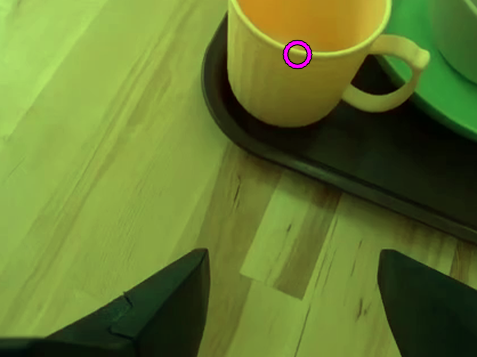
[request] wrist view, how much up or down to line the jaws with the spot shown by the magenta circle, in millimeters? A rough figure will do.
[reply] up by 63 mm
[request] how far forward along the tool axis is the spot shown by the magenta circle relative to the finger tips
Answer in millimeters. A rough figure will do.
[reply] about 98 mm
